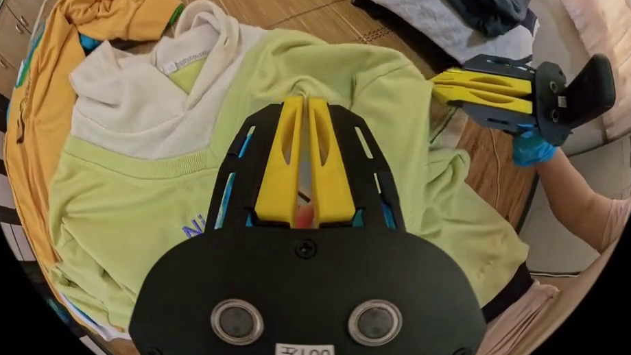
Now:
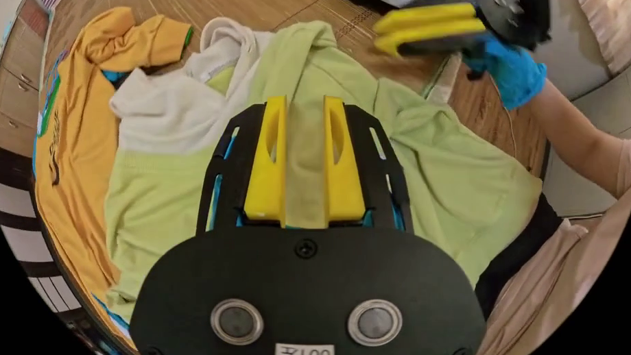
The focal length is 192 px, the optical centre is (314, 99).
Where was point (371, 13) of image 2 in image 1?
[388, 32]
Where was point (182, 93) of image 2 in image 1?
[143, 83]
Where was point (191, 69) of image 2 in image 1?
[157, 56]
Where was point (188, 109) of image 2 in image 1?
[147, 103]
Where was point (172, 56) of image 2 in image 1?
[152, 33]
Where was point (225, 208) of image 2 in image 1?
on the gripper
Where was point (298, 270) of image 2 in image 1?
on the gripper
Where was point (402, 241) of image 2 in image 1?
on the gripper
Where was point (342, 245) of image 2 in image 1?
on the gripper
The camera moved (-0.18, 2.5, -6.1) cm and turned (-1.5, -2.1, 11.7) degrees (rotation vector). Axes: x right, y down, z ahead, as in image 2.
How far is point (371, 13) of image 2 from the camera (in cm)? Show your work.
In image 1: (388, 32)
Lens distortion: too large to triangulate
Depth ~ 40.2 cm
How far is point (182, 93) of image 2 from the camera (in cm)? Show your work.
In image 1: (143, 83)
Lens distortion: too large to triangulate
Depth ~ 24.1 cm
